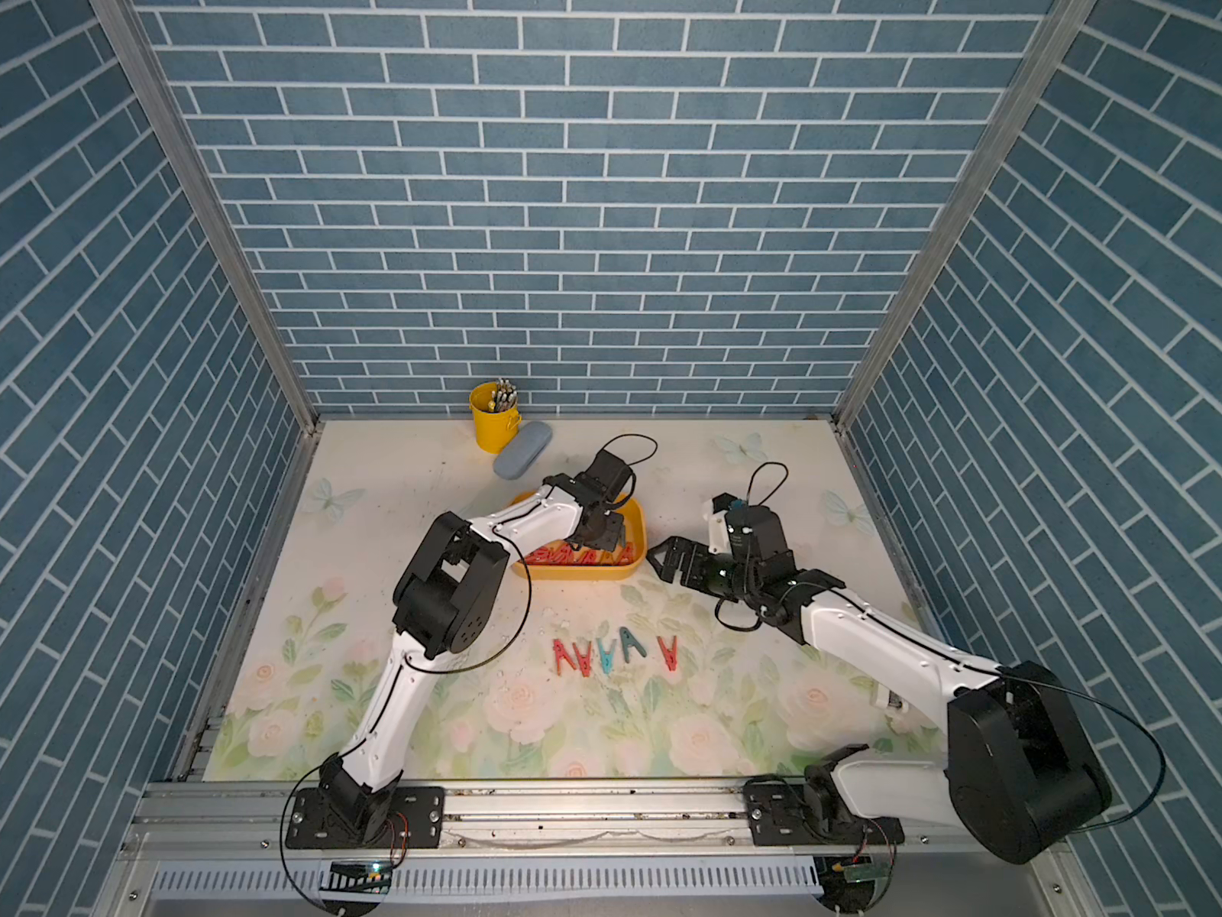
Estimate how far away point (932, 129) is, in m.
0.83
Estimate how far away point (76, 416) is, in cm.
66.0
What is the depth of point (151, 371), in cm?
78.4
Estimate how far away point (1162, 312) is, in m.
0.61
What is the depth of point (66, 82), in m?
0.65
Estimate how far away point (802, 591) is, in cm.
63.2
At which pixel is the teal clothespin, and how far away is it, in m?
(628, 641), 0.907 m
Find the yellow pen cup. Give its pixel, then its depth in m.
(497, 419), 1.095 m
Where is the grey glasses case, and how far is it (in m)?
(520, 454), 1.138 m
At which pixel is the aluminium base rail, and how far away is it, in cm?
(671, 847), 73.6 cm
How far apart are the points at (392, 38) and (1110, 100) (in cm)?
89.0
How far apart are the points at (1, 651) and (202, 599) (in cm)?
34.2
